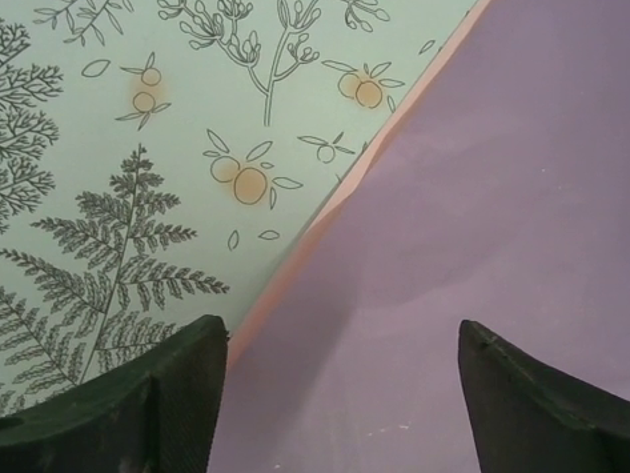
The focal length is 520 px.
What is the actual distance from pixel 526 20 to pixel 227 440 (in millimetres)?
204

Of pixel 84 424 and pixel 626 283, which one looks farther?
pixel 626 283

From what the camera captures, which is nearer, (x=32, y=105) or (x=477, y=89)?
(x=32, y=105)

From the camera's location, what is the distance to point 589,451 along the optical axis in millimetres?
68

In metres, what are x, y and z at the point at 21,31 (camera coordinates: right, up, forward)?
(-0.090, 0.063, 0.166)

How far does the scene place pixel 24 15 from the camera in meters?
0.17

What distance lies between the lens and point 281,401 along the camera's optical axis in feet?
0.57

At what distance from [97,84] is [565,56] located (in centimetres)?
18.8

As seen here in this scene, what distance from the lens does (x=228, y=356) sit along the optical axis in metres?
0.17

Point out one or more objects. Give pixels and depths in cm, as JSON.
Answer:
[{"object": "paper", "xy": [554, 183], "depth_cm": 21.5}]

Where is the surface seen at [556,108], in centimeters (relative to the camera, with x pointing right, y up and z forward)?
(10.3, 5.4, 22.0)

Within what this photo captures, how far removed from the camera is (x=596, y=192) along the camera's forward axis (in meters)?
0.22

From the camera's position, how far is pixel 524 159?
212 mm

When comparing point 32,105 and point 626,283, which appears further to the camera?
point 626,283

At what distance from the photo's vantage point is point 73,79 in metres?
0.17

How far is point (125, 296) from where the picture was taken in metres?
0.17

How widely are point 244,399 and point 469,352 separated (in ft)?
0.25

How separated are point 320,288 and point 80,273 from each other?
0.251 feet
